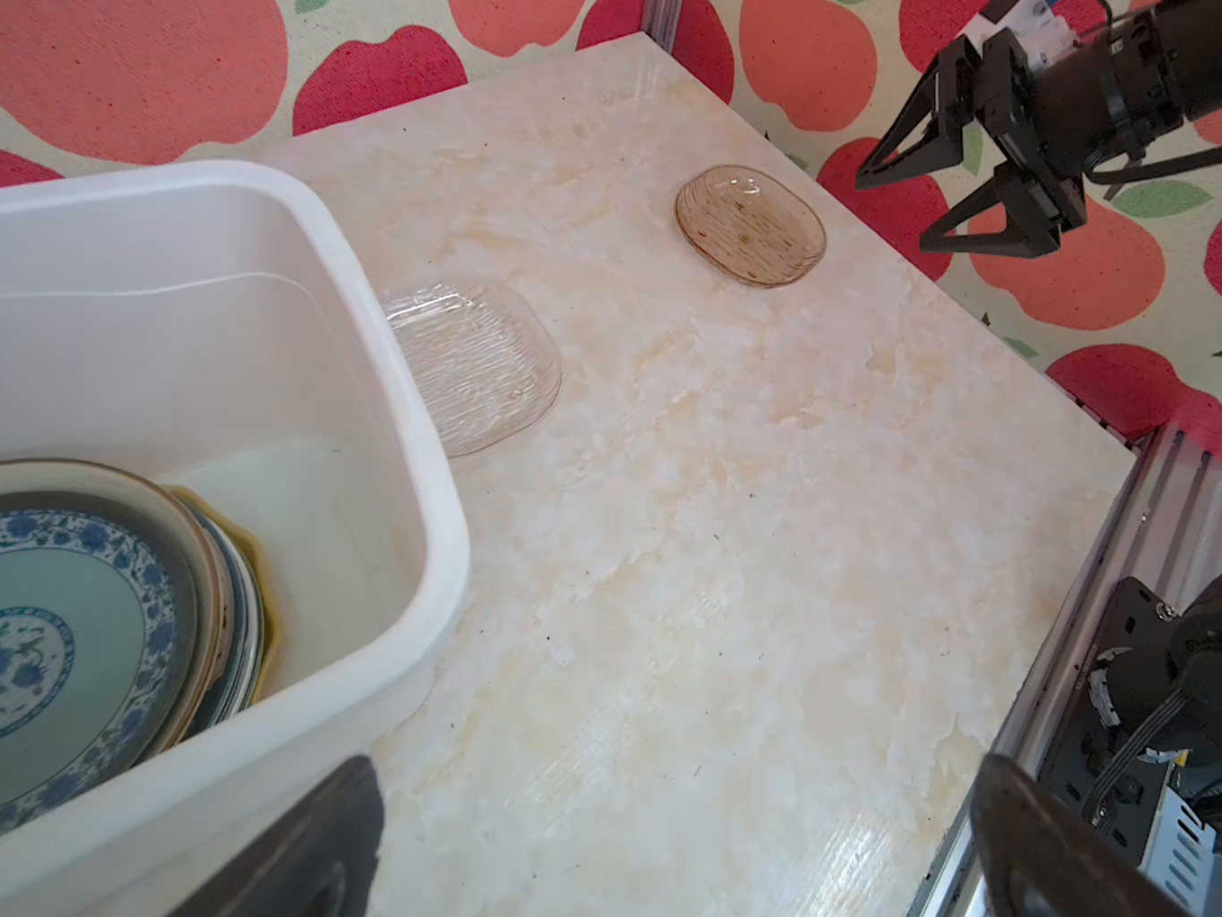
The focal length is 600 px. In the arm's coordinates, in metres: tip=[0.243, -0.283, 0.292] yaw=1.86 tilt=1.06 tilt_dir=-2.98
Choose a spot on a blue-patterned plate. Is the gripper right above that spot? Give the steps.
Blue-patterned plate: pixel (14, 616)
Spot straight below the gripper: (562, 840)
Offset right in the image ≈ -0.260 m
Offset up in the image ≈ 0.083 m
Image right, in the arm's axes = (cos(yaw), sin(yaw)) = (cos(1.86), sin(1.86)) = (-0.285, 0.958)
Image up, in the arm's axes = (-sin(yaw), cos(yaw)) = (-0.958, -0.285)
Move = offset right * image right + offset up * image up = -0.260 * (-0.285, 0.958) + 0.083 * (-0.958, -0.285) = (-0.005, -0.273) m
New position = tip + move = (0.243, -0.283) + (-0.005, -0.273) = (0.238, -0.556) m
Length of the move = sqrt((-0.005)^2 + (-0.273)^2) = 0.273 m
Lined up (within 0.02 m)? 0.273 >= 0.02, so no
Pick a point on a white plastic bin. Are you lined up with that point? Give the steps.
White plastic bin: pixel (140, 320)
Spot straight below the gripper: (562, 840)
Offset right in the image ≈ -0.223 m
Offset up in the image ≈ 0.195 m
Image right, in the arm's axes = (cos(yaw), sin(yaw)) = (cos(1.86), sin(1.86)) = (-0.285, 0.958)
Image up, in the arm's axes = (-sin(yaw), cos(yaw)) = (-0.958, -0.285)
Move = offset right * image right + offset up * image up = -0.223 * (-0.285, 0.958) + 0.195 * (-0.958, -0.285) = (-0.123, -0.269) m
New position = tip + move = (0.243, -0.283) + (-0.123, -0.269) = (0.120, -0.552) m
Length of the move = sqrt((-0.123)^2 + (-0.269)^2) = 0.296 m
Lined up (within 0.02 m)? 0.296 >= 0.02, so no
